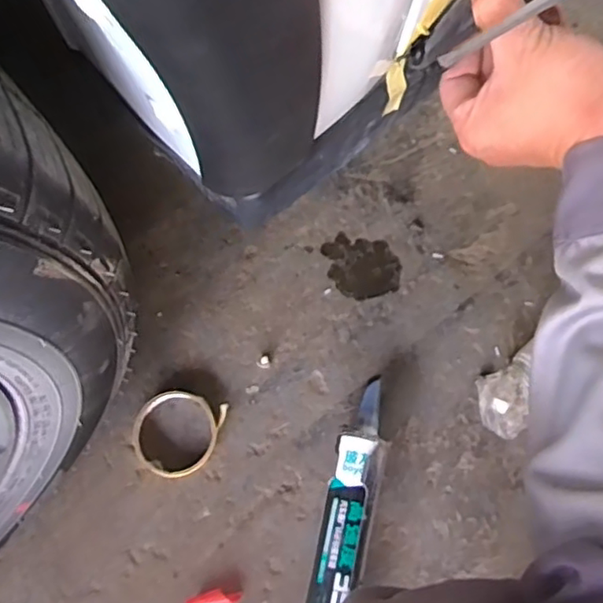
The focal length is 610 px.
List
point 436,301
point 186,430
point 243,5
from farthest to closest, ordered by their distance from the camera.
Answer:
point 436,301 > point 186,430 > point 243,5

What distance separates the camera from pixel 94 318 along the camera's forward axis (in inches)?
12.73

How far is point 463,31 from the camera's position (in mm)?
349

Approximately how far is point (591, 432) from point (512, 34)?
204 millimetres

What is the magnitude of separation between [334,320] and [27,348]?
39.7 centimetres

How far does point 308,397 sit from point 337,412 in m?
0.033

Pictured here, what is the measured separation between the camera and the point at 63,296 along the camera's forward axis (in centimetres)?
28.3

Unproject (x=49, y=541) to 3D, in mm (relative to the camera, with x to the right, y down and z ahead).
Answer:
(-233, 222, 566)

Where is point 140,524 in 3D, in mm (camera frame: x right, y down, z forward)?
(-152, 210, 577)

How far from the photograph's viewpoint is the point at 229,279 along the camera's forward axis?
66.2 cm

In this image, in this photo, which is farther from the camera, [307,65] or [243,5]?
[307,65]

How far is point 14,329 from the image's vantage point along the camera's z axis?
0.884 feet

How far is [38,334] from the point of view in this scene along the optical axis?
0.944 ft

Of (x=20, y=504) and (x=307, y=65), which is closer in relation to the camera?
(x=307, y=65)

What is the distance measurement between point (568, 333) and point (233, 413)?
37.3cm

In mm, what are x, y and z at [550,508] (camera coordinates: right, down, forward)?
(119, 99, 296)

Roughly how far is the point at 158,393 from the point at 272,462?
0.437 feet

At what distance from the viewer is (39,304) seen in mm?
270

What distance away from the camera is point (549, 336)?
0.323 meters

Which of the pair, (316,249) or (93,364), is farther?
(316,249)

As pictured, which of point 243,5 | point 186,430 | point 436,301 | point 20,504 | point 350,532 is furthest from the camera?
point 436,301

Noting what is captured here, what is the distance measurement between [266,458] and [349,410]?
97 millimetres

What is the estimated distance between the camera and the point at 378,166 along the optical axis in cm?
71.7
